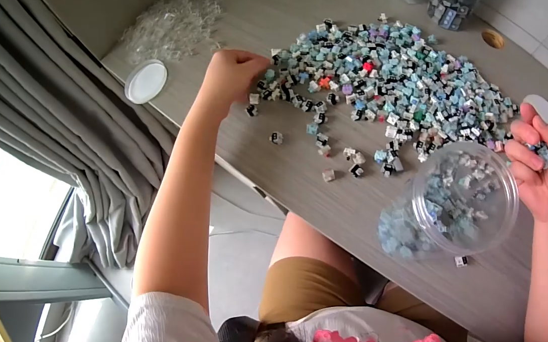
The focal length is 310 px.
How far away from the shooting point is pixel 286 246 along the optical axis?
61.2cm

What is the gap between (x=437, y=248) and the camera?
34.3 centimetres

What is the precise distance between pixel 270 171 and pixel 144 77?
29.6cm

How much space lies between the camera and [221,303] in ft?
3.759

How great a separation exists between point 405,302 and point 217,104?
456mm

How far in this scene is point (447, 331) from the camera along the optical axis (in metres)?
0.412

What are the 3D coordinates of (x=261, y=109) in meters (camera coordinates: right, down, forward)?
(-0.020, -0.088, 0.441)

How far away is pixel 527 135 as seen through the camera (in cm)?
22.0

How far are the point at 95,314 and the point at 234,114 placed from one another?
1495 mm

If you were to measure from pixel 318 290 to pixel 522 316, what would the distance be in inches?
13.59

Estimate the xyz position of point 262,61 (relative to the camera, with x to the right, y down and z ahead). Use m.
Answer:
(-0.021, -0.155, 0.419)

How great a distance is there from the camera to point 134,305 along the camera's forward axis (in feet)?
0.933

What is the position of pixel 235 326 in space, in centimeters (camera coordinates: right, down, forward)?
(-7.0, 24.0, 44.0)

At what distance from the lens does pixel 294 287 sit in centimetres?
51.9

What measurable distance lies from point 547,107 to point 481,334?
393 mm

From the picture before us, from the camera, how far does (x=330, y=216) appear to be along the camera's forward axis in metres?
0.386

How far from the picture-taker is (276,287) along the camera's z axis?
0.537 meters
